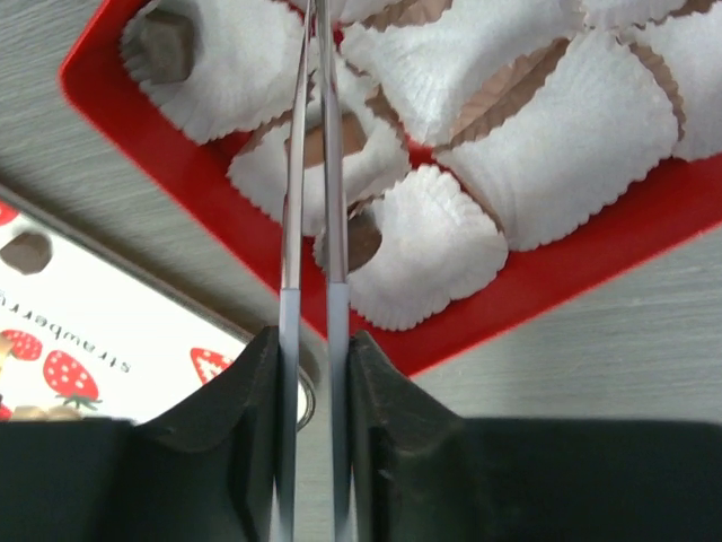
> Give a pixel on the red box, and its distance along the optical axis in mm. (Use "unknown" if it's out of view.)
(640, 226), 206 mm
